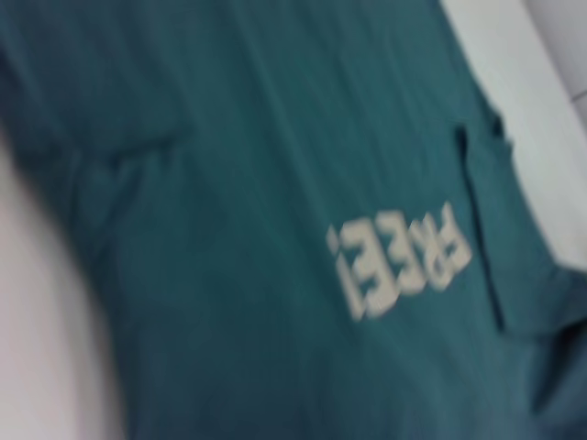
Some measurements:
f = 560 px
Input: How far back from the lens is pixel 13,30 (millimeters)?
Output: The camera is 228 mm from pixel 13,30.
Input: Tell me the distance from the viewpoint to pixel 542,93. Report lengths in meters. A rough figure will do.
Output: The depth is 0.77 m.
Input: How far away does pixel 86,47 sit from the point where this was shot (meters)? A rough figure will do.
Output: 0.25 m or so.
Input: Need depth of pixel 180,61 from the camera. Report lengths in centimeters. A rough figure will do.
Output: Close to 29 cm.
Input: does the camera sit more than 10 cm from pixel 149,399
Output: Yes.
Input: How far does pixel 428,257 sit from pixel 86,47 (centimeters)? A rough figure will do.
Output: Just about 25 cm.
